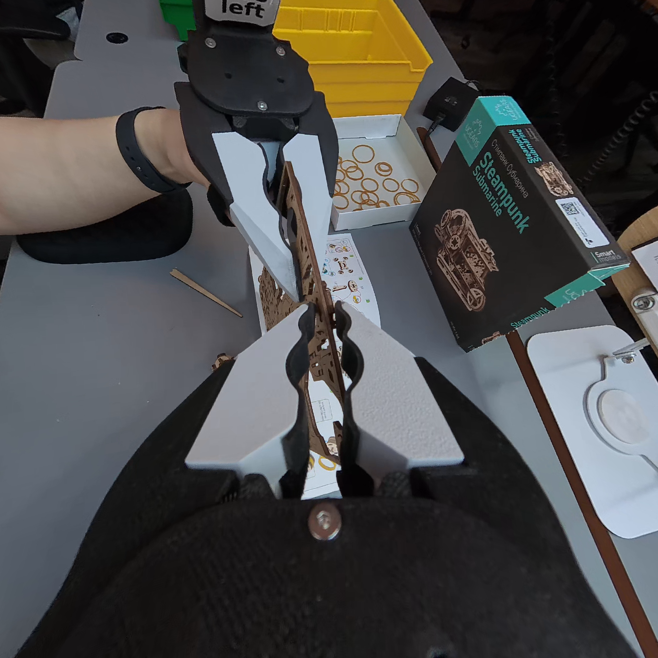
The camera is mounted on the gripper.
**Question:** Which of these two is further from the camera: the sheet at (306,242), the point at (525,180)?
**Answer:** point at (525,180)

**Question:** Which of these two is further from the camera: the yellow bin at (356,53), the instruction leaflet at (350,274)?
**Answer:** yellow bin

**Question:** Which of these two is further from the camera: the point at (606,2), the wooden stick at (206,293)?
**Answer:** point at (606,2)

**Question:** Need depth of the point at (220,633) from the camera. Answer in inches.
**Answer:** 1.5

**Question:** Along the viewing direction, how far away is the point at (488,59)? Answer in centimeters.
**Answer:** 207.5

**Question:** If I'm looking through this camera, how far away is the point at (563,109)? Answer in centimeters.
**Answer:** 190.7

